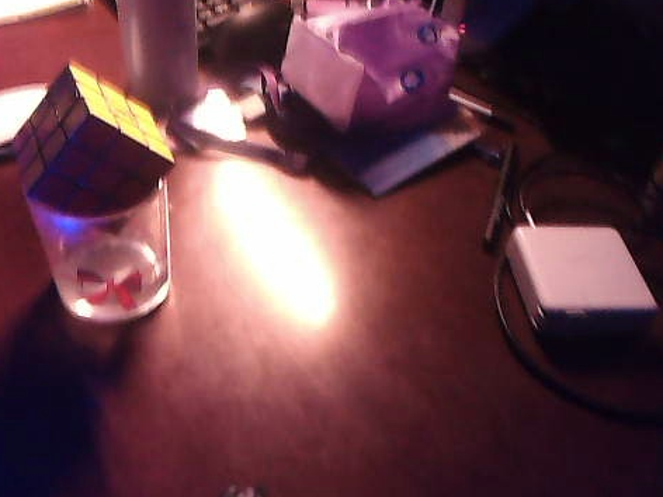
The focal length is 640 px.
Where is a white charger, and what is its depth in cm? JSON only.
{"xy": [582, 285], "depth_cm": 42.9}
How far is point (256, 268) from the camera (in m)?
0.457
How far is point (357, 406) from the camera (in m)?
0.384
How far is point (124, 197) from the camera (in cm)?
36.0
